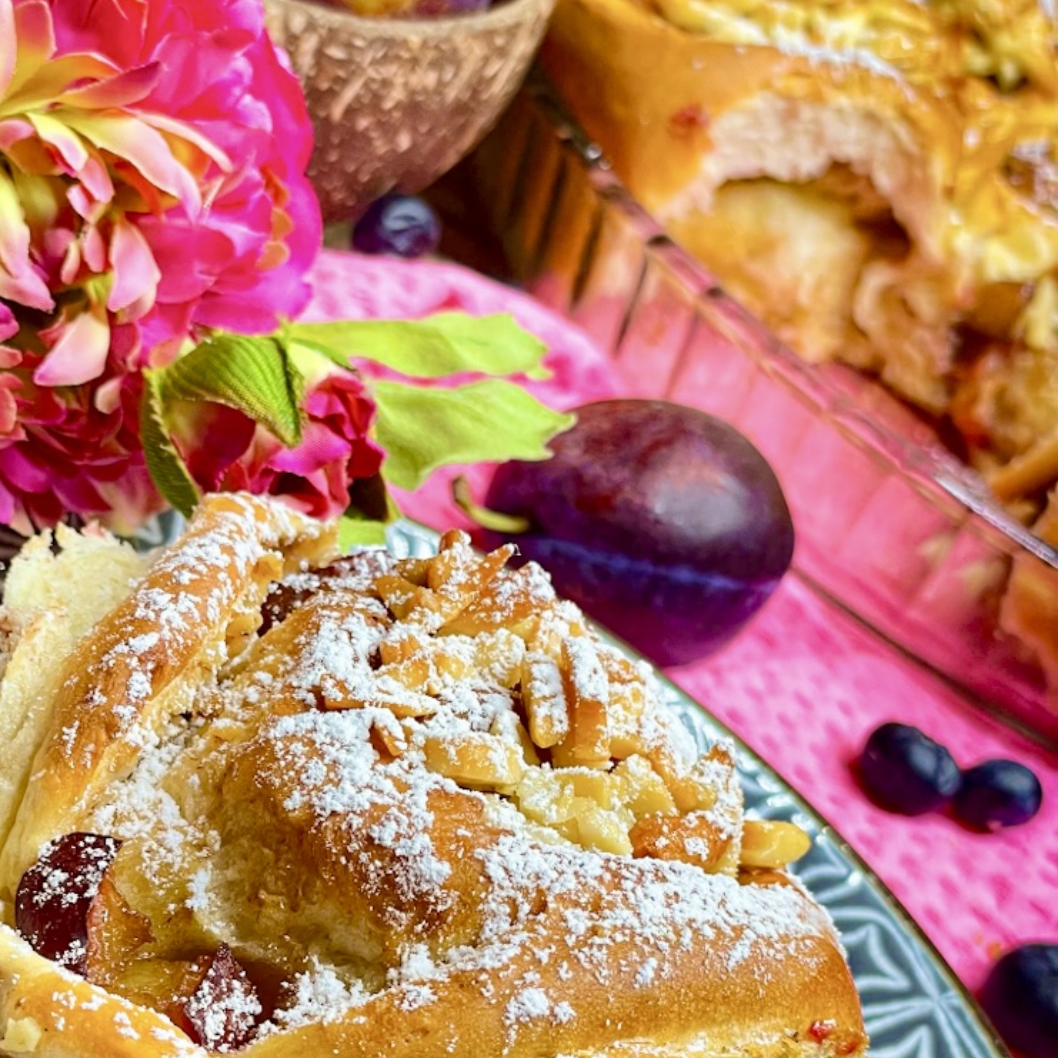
How wide is the whole plum seen at (653,524) where the fingers would close on it, in meters? No need to be exact. Return JSON.
=> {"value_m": 0.04}
distance from the whole plum seen at (653,524) to the almond-topped cake seen at (306,1001), in meters? No need to be exact. Return JSON.
=> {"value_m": 0.15}
